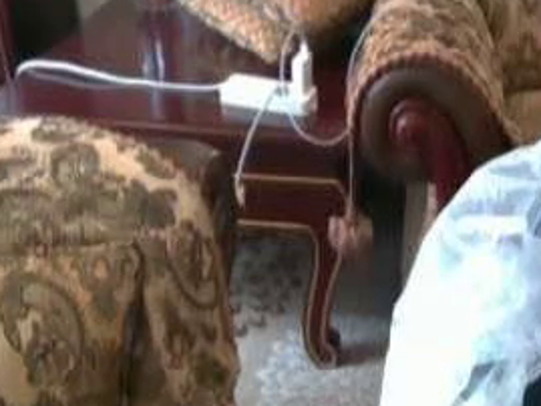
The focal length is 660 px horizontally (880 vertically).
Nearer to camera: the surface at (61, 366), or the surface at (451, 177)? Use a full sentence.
Between the surface at (61, 366) and the surface at (451, 177), the one that comes first in depth is the surface at (61, 366).
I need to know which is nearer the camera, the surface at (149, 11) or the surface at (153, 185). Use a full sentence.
Of the surface at (153, 185) and the surface at (149, 11), the one nearer the lens is the surface at (153, 185).
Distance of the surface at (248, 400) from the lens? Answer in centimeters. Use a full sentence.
In camera coordinates, the surface at (248, 400) has a depth of 158 centimeters.
